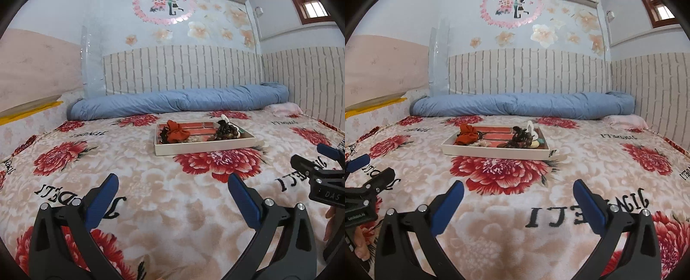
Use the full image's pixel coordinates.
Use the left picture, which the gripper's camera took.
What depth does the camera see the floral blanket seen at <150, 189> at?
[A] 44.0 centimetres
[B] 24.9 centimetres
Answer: B
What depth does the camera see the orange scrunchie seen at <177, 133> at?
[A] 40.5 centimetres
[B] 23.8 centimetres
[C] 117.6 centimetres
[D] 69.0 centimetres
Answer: A
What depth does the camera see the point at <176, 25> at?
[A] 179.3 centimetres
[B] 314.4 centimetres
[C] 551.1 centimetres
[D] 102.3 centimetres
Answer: D
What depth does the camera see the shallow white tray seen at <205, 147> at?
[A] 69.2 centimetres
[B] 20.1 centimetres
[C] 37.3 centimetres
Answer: C
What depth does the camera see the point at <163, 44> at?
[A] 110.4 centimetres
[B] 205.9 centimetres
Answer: A
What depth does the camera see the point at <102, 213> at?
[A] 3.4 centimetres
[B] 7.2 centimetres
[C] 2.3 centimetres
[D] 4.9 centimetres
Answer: B
